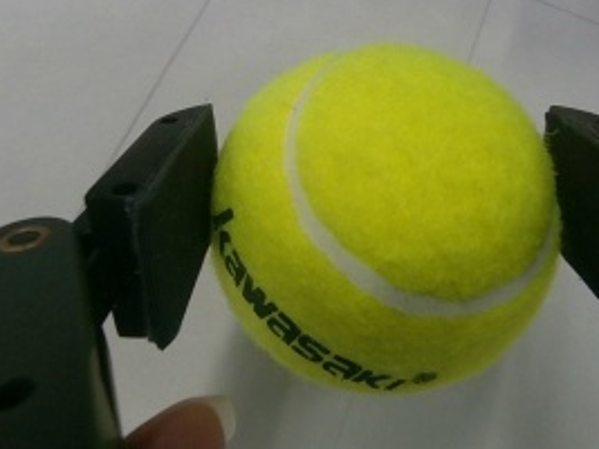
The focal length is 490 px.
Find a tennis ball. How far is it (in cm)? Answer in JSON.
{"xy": [384, 214], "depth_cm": 7.8}
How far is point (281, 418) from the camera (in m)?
0.13
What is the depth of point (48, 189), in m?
0.14
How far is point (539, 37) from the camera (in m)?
0.18
